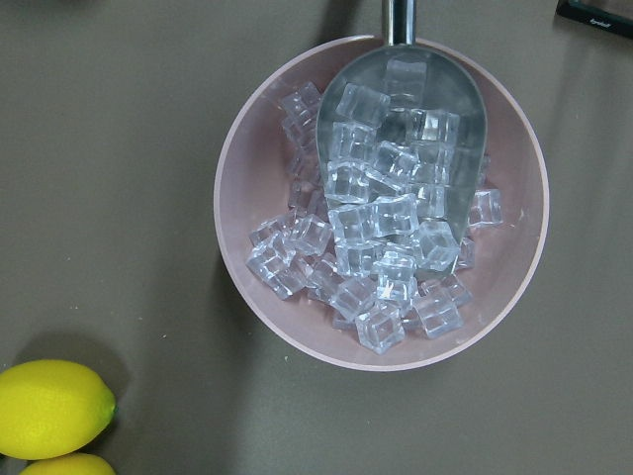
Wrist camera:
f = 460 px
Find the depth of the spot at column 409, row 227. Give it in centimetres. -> 27.6 cm
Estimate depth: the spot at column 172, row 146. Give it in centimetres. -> 36.5 cm
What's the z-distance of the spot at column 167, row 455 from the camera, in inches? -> 14.5 in
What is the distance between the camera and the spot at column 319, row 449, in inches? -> 14.6 in
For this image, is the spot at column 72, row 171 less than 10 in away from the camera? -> no
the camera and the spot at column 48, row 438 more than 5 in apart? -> yes
